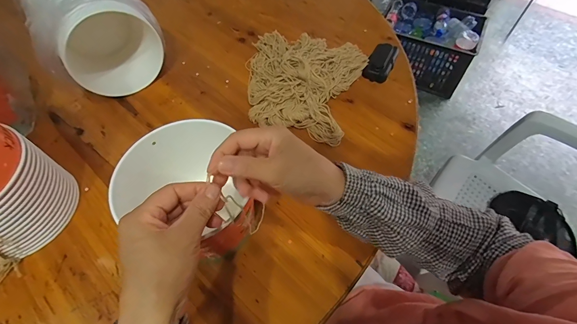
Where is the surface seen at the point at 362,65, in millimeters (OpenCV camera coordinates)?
(150, -197, 602)

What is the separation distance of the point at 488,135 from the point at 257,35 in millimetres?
1320

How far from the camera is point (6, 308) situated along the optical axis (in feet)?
1.280

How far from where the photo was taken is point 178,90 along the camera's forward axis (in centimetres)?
60.0

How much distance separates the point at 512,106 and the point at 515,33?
2.221 feet

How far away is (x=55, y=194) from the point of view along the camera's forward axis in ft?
1.426

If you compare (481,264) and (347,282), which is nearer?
(481,264)

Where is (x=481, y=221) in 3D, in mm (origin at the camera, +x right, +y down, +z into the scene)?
(218, 67, 333)

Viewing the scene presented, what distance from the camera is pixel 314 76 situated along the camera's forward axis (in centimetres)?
54.4

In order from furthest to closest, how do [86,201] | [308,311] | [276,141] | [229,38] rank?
1. [229,38]
2. [86,201]
3. [308,311]
4. [276,141]

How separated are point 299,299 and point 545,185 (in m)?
1.467

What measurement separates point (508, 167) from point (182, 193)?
1.580 metres

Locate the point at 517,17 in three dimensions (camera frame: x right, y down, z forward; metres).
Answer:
(1.523, -0.958, 1.959)

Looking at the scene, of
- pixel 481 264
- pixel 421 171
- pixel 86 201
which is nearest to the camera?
pixel 481 264

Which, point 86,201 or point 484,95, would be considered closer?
point 86,201

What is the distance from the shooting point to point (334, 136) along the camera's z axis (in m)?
0.521

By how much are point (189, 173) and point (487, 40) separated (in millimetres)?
2159

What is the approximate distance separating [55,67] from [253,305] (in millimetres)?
525

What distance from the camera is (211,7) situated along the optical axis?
754 millimetres

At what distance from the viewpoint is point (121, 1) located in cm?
51.3

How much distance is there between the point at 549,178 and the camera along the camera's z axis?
133.0cm

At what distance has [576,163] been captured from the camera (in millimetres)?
1323

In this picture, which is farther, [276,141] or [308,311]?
[308,311]
